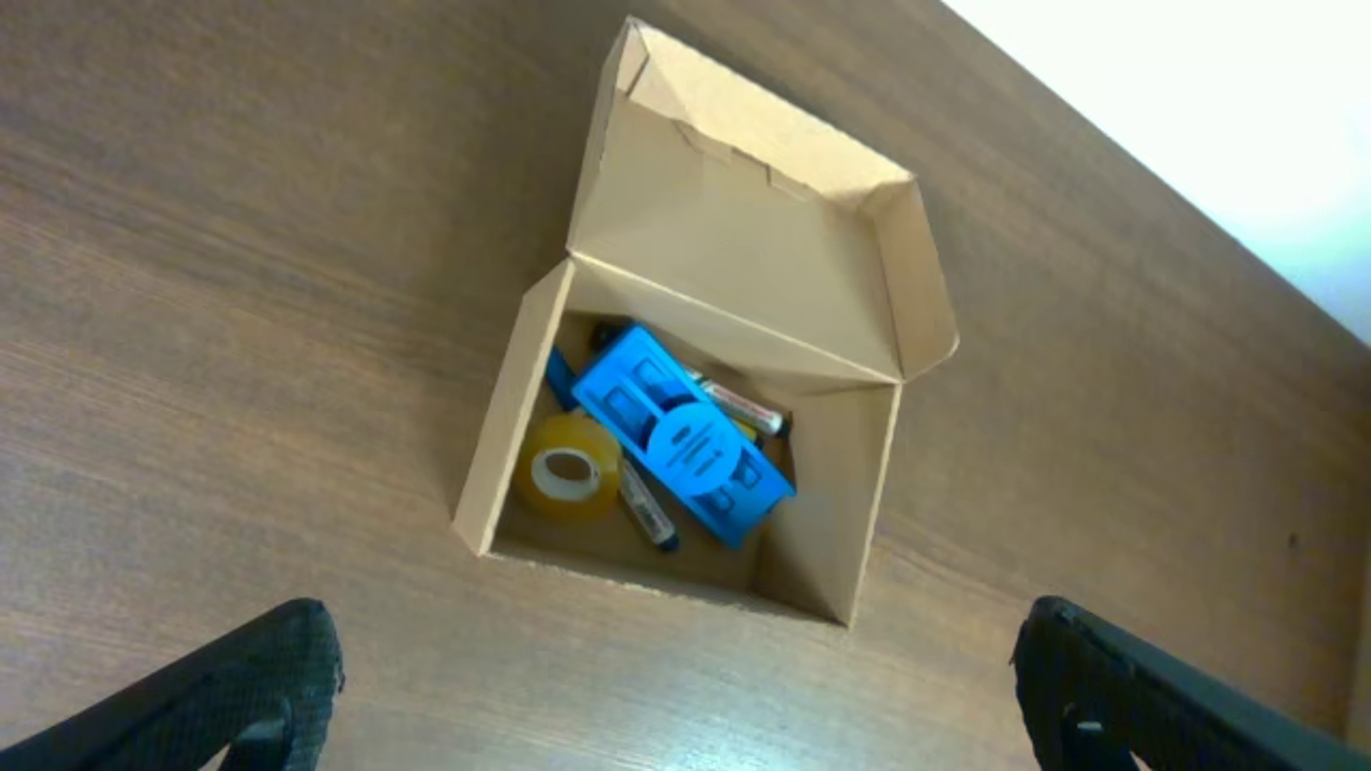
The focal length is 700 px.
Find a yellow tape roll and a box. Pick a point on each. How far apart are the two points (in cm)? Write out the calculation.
Yellow tape roll: pixel (568, 457), depth ≈ 37.8 cm
Box: pixel (750, 243), depth ≈ 37.1 cm
Difference in the image plane ≈ 15.1 cm
Depth difference = 37.8 - 37.1 = 0.7 cm
Total distance = sqrt(difference in the image plane^2 + depth difference^2) = sqrt(15.1^2 + 0.7^2) = 15.1 cm
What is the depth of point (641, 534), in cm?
41.3
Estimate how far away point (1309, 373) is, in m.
0.722
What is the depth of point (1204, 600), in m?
0.628
